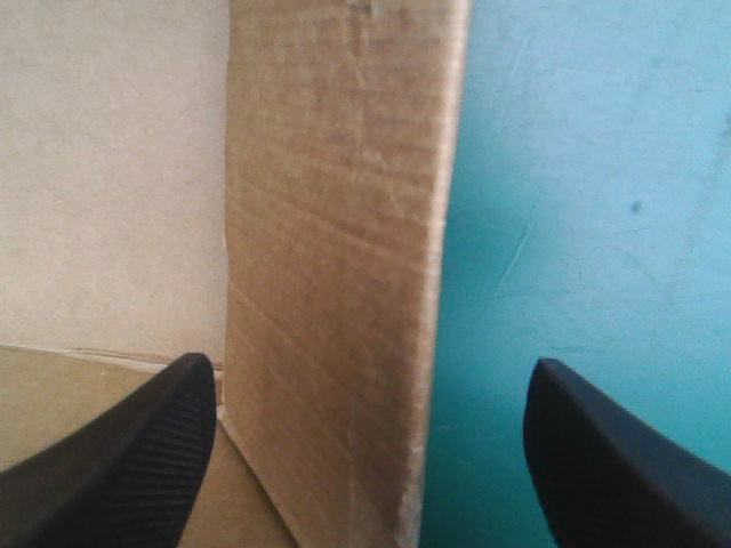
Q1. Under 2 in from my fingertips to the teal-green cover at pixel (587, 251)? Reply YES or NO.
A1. NO.

